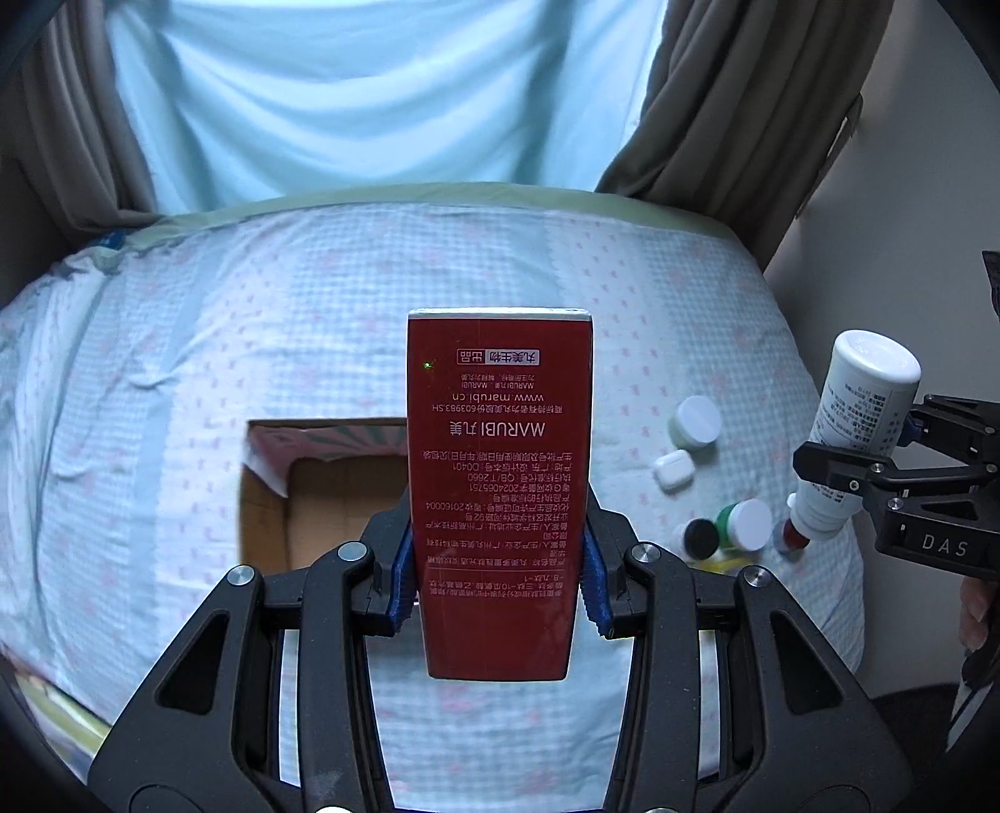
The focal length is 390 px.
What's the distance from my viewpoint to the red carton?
7.9 centimetres
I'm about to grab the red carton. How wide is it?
3.9 centimetres
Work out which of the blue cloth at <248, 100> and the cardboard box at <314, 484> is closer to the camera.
the cardboard box
